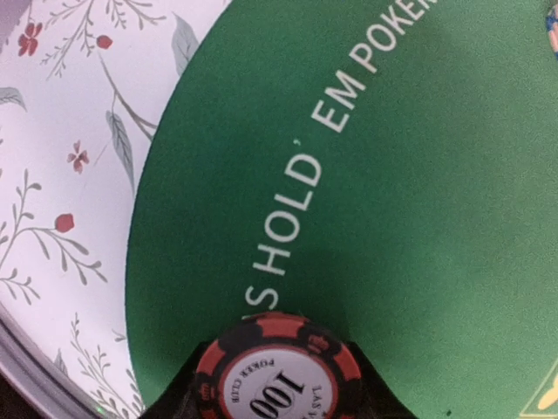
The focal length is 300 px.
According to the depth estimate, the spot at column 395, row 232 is 9.0 cm from the camera.
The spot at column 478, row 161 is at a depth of 8.8 cm.
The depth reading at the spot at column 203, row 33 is 8.7 cm.
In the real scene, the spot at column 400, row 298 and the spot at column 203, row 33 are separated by 11.2 cm, point to point.
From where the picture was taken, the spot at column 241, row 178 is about 8.9 cm away.
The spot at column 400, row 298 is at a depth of 9.2 cm.
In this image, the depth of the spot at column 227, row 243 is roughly 9.1 cm.
